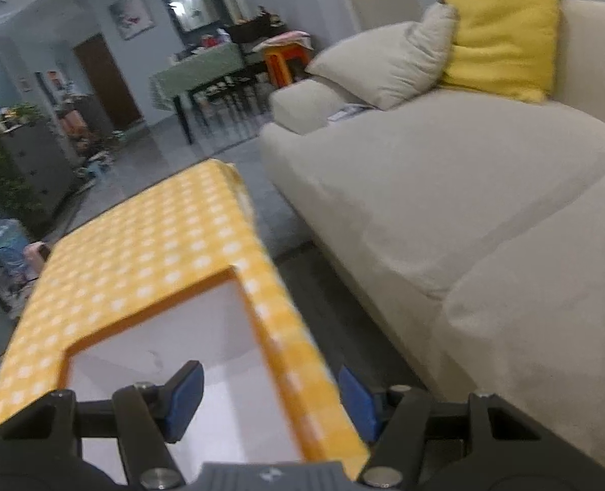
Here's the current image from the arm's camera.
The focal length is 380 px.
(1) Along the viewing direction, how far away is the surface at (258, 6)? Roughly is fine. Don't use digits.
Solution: three hundred forty-five centimetres
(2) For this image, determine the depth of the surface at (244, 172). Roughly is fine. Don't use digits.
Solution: two hundred twenty centimetres
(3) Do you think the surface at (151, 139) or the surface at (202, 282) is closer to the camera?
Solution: the surface at (202, 282)
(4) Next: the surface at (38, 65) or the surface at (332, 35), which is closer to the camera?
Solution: the surface at (332, 35)
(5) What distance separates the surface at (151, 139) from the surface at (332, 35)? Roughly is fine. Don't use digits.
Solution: two hundred eighty-five centimetres
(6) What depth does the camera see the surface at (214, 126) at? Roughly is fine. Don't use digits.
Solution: three hundred sixty-two centimetres
